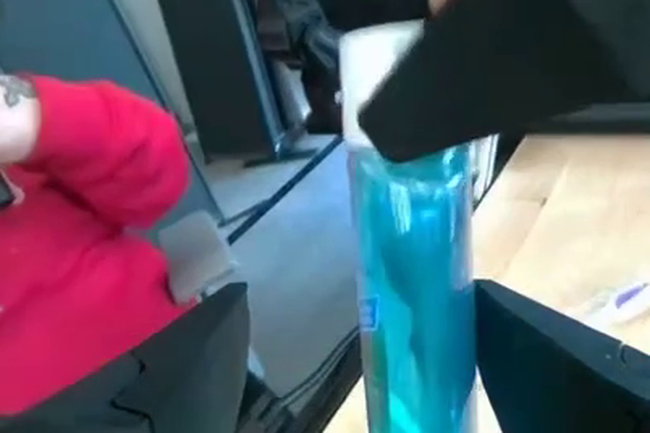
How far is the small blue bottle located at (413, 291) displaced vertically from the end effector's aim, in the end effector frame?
That's 1.5 cm up, gripper frame.
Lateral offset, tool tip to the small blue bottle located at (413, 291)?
Close to 0.4 cm to the right.
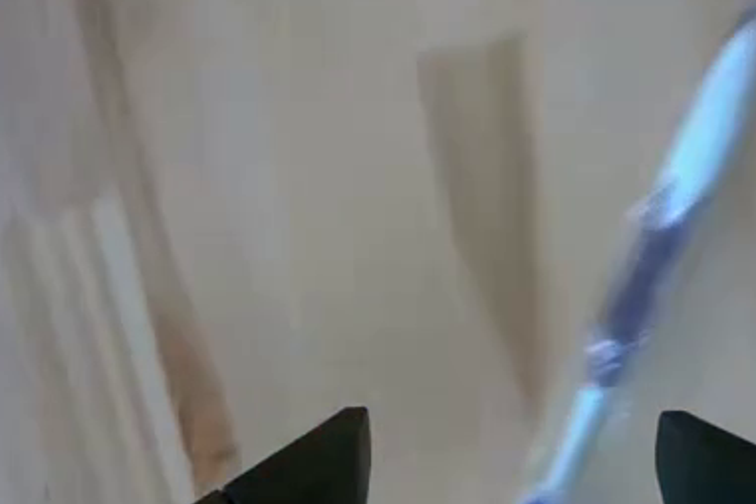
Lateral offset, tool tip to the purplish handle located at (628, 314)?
Close to 4.5 cm to the right.
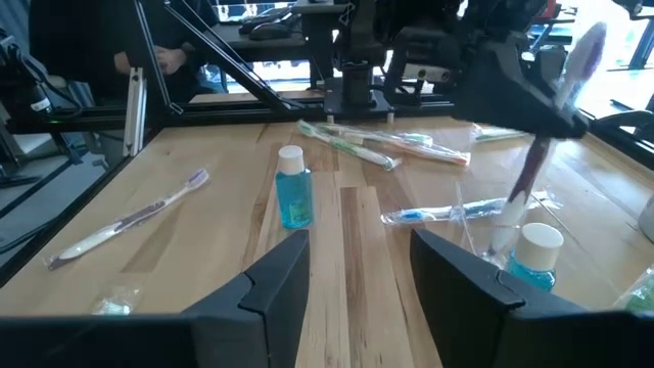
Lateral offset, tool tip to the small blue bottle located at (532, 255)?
Close to 10.5 cm to the right.
